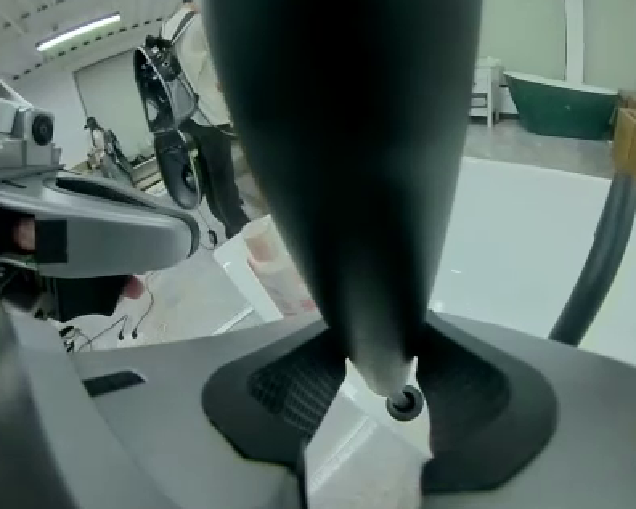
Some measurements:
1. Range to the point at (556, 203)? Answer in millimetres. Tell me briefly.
Relative to the camera, the point at (556, 203) sits at a depth of 470 mm.
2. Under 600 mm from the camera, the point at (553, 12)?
no
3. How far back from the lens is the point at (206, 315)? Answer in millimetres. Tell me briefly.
The depth of the point at (206, 315) is 1482 mm.
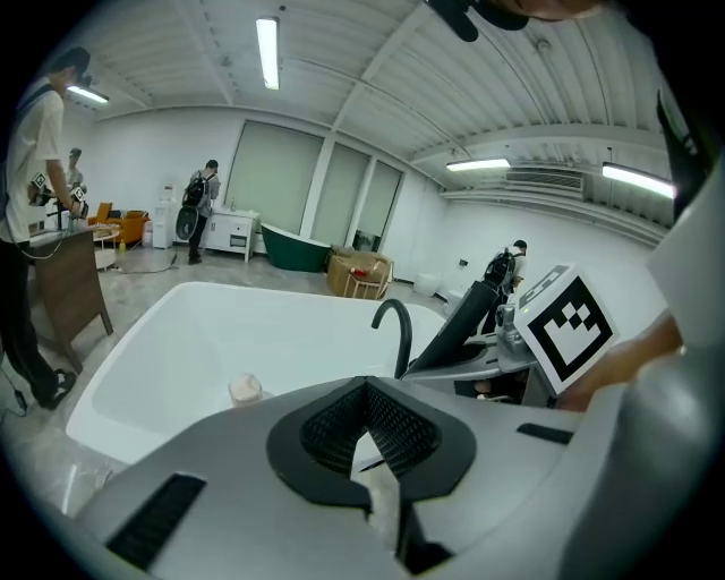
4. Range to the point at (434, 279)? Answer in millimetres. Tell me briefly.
Relative to the camera, the point at (434, 279) sits at a depth of 3816 mm.
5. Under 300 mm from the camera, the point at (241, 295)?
no
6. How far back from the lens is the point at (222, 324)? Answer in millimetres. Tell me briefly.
The depth of the point at (222, 324) is 659 mm.
